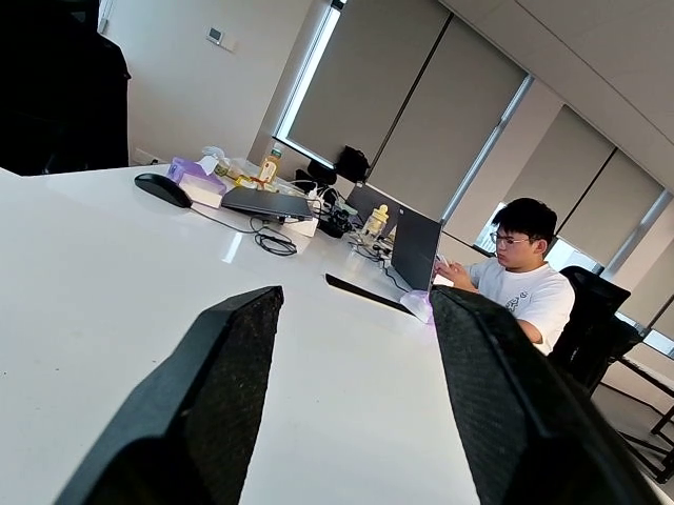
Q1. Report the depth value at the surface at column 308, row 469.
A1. about 10 inches

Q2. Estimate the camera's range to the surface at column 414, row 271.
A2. about 39 inches

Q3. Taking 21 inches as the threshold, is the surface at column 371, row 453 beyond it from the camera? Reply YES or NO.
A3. NO

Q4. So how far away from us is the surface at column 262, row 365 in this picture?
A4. about 3 inches

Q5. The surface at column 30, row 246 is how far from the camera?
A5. about 12 inches

